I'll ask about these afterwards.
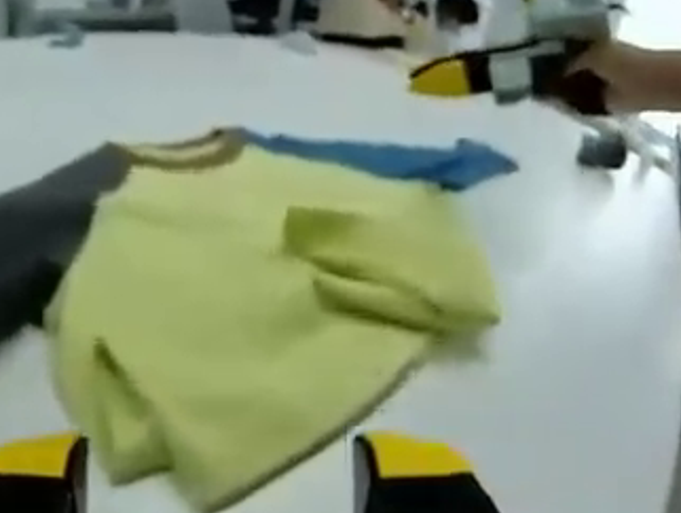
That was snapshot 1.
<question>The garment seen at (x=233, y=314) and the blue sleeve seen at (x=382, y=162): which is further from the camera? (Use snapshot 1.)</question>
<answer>blue sleeve</answer>
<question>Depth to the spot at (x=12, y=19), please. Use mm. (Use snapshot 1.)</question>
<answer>1727</answer>
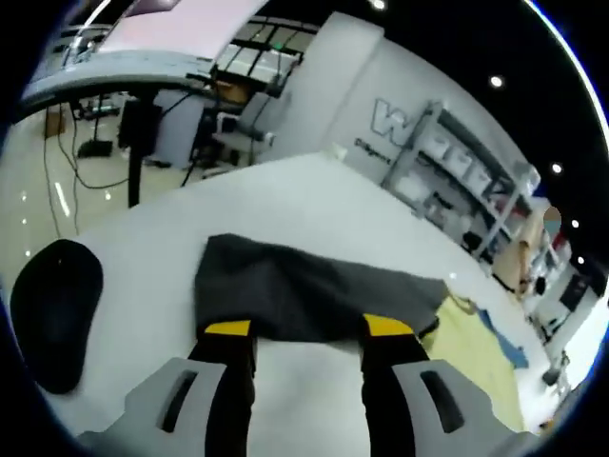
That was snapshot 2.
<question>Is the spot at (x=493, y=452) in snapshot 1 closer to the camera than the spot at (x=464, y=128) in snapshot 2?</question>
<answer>Yes.</answer>
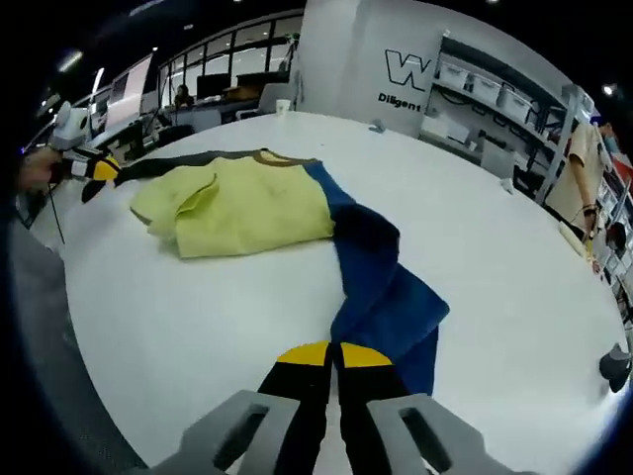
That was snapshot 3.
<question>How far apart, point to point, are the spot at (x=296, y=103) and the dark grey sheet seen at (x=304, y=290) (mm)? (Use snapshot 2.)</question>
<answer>2485</answer>
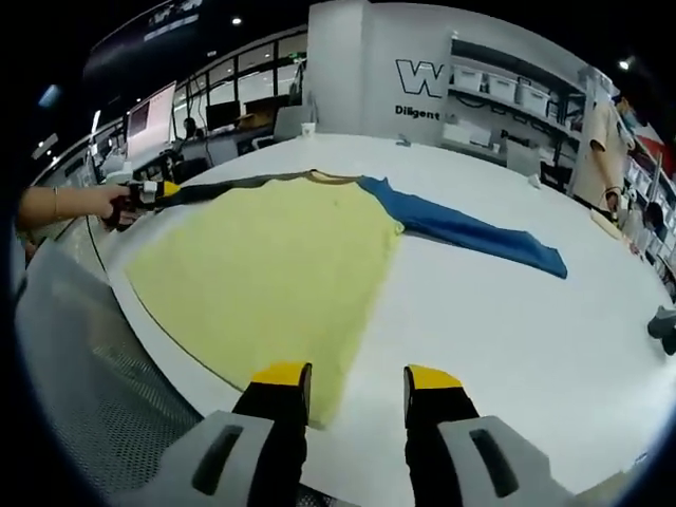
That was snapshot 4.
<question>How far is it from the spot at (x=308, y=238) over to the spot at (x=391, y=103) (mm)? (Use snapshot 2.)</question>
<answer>2693</answer>
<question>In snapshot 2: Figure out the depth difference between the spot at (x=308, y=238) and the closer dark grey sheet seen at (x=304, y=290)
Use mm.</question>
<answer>97</answer>
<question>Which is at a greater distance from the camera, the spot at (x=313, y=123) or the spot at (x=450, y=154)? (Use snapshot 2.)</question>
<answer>spot at (x=313, y=123)</answer>
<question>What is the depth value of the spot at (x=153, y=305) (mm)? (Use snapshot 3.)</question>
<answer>152</answer>
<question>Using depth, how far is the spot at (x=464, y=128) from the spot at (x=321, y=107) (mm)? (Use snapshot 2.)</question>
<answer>1708</answer>
